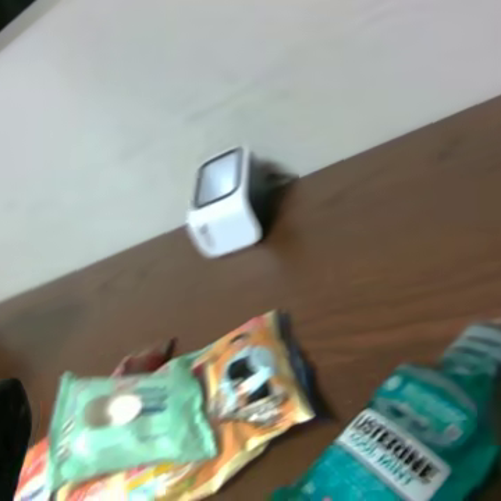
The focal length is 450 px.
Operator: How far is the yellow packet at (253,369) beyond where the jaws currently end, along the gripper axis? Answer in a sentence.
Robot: Along the tool axis, the yellow packet at (253,369) sits beyond the tool tip by 0.179 m.
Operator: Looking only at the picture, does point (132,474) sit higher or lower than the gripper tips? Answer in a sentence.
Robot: Point (132,474) is lower in the picture.
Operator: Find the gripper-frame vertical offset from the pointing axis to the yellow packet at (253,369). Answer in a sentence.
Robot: The up/down offset of the yellow packet at (253,369) from the tool axis, in the end effector's frame, is 0.136 m down.
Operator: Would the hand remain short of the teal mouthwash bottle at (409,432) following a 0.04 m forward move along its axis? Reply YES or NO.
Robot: YES
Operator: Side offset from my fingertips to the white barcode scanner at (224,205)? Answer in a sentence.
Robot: The sideways correction needed to align the end effector with the white barcode scanner at (224,205) is 0.033 m left.
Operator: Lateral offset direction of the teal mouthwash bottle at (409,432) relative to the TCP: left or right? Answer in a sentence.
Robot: To center on the teal mouthwash bottle at (409,432), the arm must translate right.
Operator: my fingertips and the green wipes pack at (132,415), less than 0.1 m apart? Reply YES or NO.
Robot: NO
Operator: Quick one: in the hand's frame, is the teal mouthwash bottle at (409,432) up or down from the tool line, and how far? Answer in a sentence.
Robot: Aligning the fingers with the teal mouthwash bottle at (409,432), as seen in the wrist camera, takes a vertical move of 0.106 m down.
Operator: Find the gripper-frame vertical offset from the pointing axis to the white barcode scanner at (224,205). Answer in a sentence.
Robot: The up/down offset of the white barcode scanner at (224,205) from the tool axis, in the end effector's frame, is 0.102 m down.
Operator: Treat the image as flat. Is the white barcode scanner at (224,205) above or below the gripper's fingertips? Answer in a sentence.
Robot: The white barcode scanner at (224,205) appears above the gripper's fingertips in the image.
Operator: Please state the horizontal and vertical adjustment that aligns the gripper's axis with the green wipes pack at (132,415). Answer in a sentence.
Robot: The in-plane displacement from the gripper axis to the green wipes pack at (132,415) amounts to 0.080 m left and 0.155 m down.
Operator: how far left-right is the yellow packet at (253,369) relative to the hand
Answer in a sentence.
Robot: The left/right gap between the gripper fingers and the yellow packet at (253,369) measures 0.001 m right.
